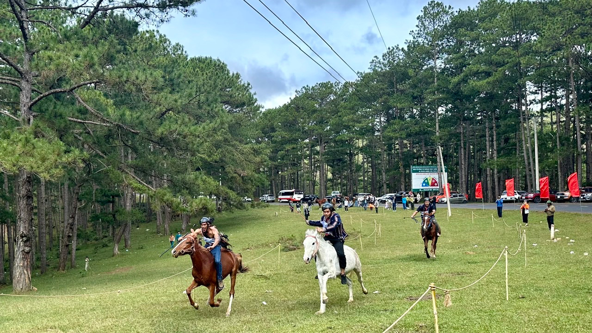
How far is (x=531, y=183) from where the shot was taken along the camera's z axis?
53.7m

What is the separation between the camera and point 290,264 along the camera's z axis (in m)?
19.6

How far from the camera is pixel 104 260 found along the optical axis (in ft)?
113

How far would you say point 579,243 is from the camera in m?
19.9

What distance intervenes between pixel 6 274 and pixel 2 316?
33.5 m

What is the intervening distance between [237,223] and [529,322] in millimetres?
40643

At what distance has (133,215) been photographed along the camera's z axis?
3244cm

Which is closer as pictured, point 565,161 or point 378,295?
point 378,295

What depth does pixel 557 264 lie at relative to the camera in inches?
580

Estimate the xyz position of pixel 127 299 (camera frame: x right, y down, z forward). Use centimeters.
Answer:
(-501, 395, 1392)

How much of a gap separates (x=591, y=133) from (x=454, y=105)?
53.6 feet

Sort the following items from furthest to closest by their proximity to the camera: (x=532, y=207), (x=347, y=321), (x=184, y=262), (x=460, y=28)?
(x=460, y=28) → (x=532, y=207) → (x=184, y=262) → (x=347, y=321)

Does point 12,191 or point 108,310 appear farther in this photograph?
point 12,191

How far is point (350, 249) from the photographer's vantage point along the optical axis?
11789 mm

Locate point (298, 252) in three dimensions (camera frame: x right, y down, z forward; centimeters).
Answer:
(11, 447, 2417)

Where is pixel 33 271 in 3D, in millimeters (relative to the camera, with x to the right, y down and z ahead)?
(-18769, 7491, 33375)

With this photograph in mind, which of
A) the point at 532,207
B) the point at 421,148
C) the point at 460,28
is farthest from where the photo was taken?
the point at 421,148

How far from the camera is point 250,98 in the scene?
5441 centimetres

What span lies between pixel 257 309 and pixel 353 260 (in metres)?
2.58

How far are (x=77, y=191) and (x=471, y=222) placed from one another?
2656cm

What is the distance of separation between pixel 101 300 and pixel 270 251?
1310 centimetres

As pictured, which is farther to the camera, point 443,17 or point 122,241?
point 443,17

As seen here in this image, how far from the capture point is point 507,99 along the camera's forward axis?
59125mm
